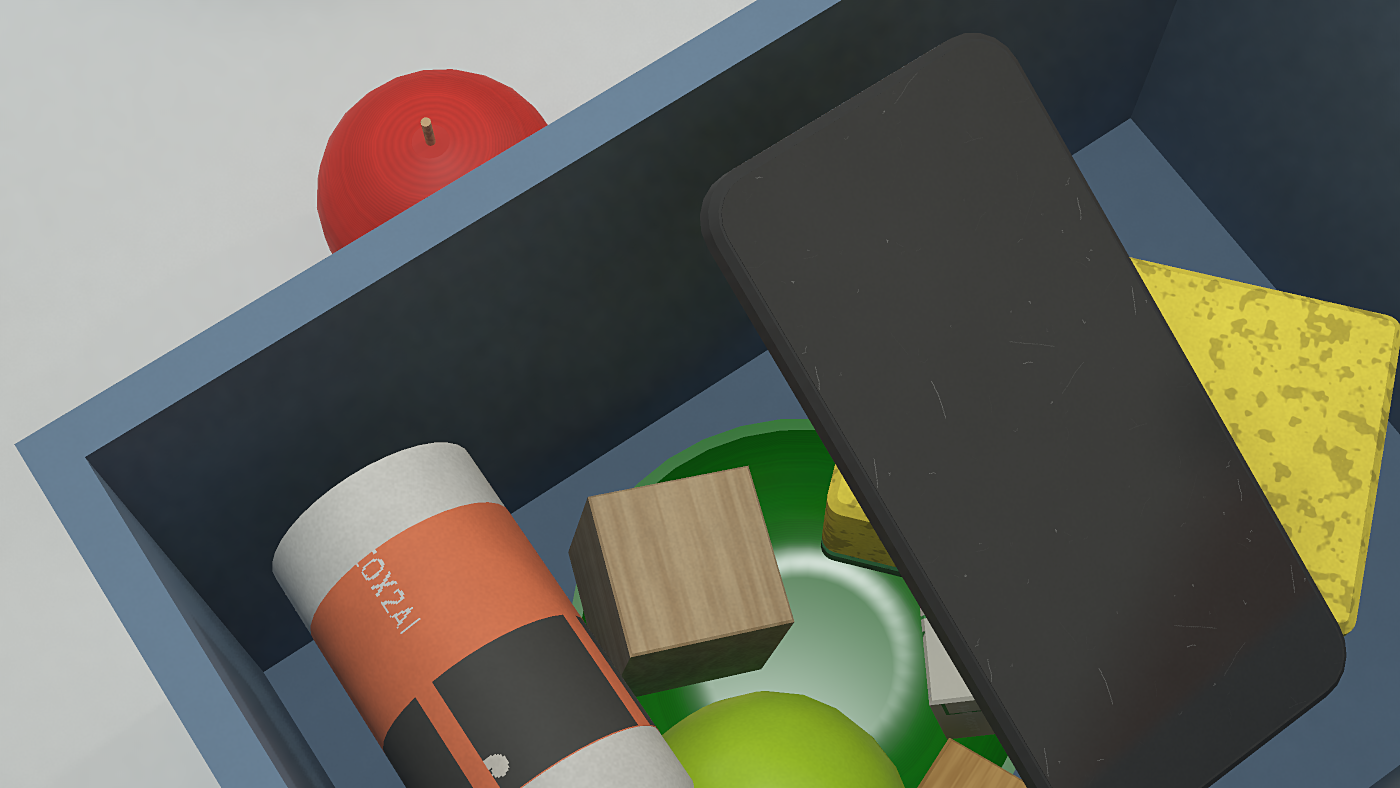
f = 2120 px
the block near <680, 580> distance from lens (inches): 19.0
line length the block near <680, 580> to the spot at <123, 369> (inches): 7.2
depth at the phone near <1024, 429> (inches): 15.6
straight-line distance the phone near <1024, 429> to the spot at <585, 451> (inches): 7.0
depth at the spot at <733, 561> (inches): 19.1
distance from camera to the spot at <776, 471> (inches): 21.4
